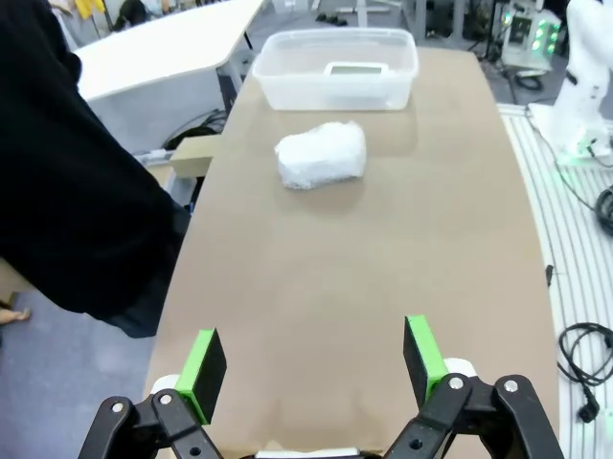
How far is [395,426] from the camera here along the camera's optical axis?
0.384m

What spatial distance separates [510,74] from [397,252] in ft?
7.936

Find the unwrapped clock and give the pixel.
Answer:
(355,68)

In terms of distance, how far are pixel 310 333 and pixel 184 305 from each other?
203 mm

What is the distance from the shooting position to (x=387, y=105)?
660 mm

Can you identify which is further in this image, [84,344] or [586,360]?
[84,344]

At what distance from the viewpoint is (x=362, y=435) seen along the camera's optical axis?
385 millimetres

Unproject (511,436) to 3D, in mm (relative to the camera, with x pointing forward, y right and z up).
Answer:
(75, 57, -57)

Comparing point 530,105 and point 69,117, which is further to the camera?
point 530,105

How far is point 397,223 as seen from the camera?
538mm

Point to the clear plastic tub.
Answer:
[287,86]

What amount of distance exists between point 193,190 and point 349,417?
1610 mm

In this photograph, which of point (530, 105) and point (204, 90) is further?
point (204, 90)

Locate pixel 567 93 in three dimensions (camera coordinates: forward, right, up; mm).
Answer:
(627, 623, 344)

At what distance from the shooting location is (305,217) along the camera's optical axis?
0.567 meters

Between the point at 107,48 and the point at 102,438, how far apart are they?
1.656 m

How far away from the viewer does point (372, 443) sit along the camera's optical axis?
1.240 ft

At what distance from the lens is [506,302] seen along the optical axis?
1.458 feet

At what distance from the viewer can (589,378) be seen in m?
0.439
